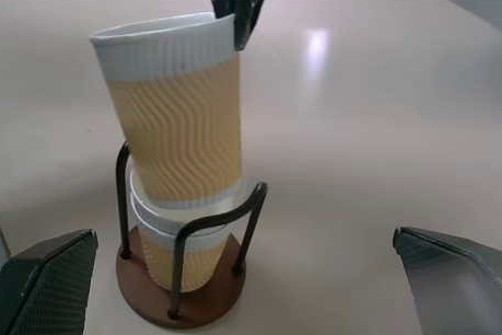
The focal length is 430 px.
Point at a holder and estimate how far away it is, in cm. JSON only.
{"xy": [200, 307], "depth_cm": 31.5}
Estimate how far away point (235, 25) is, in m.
0.194
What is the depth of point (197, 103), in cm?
20.1
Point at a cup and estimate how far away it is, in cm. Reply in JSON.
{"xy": [171, 70], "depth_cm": 18.7}
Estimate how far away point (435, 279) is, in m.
0.085
